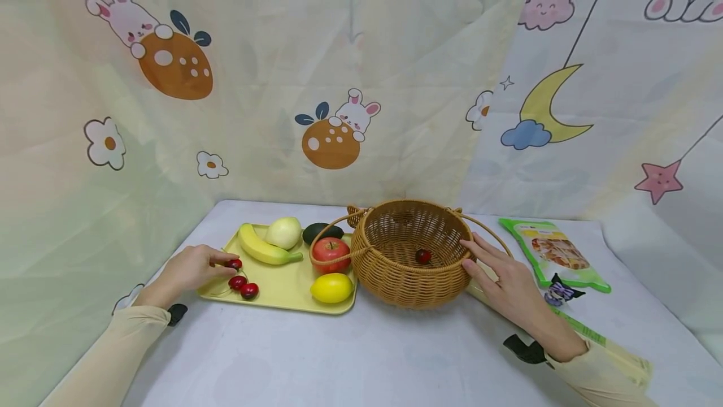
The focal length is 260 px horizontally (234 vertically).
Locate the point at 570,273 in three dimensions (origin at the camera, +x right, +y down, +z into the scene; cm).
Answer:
(42.2, 15.8, 52.9)

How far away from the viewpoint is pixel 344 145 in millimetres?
602

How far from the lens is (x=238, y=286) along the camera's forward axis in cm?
49.5

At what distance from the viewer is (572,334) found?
338 millimetres

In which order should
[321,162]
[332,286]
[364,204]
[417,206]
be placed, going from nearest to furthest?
[332,286] < [417,206] < [321,162] < [364,204]

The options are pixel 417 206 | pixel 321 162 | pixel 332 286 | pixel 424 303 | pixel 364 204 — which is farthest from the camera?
pixel 364 204

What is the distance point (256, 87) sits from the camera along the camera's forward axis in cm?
52.7

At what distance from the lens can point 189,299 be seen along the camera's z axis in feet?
1.625

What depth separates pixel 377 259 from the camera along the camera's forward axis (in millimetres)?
421

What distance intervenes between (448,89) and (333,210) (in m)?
0.446

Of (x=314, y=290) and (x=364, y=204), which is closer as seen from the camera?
(x=314, y=290)

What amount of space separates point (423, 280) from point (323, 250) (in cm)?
20.0

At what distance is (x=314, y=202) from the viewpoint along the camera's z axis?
2.467ft

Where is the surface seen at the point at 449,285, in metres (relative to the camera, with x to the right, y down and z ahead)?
(0.140, 0.144, 0.413)

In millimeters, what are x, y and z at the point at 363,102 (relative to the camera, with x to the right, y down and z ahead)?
(7, -227, 535)

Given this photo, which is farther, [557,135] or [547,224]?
[547,224]

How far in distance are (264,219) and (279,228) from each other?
0.157 m

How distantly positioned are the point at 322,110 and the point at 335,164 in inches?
5.56

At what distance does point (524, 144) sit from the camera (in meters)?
0.604

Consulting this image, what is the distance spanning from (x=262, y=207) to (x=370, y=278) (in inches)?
17.54

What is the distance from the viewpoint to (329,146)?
23.88 inches

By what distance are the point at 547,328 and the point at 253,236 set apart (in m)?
0.553
